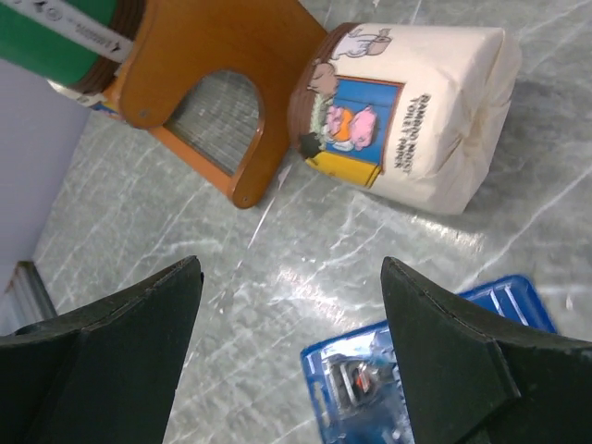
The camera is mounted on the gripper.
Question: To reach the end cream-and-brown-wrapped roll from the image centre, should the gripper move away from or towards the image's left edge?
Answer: away from

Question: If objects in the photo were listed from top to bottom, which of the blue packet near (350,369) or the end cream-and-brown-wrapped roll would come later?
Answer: the blue packet

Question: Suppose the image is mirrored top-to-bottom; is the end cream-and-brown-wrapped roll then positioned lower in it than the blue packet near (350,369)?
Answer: yes

